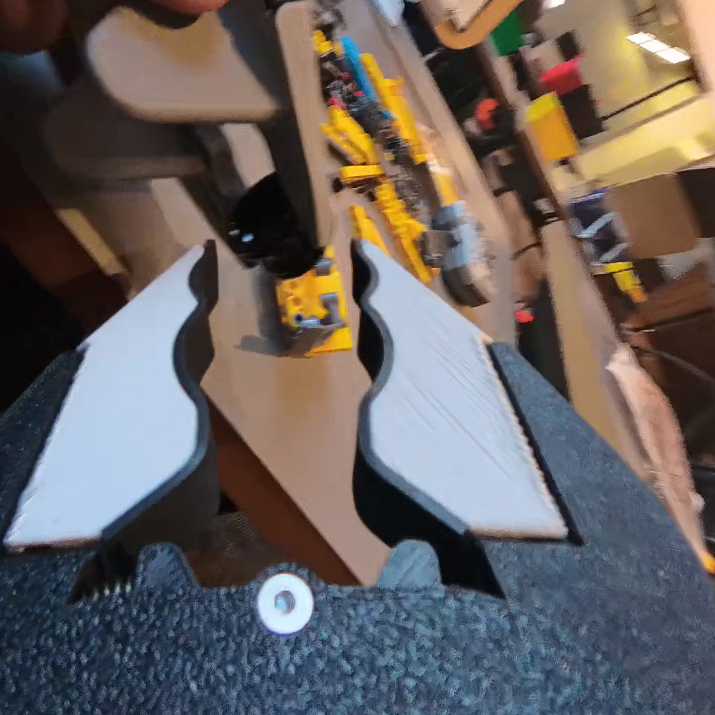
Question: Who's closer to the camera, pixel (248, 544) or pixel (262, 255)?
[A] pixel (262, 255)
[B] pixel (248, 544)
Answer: [A]

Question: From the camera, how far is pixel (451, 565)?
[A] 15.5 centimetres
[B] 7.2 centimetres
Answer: [B]

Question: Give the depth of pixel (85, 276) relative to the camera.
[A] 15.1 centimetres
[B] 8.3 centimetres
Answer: [A]

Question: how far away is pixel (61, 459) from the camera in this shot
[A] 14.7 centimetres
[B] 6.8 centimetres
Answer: [B]

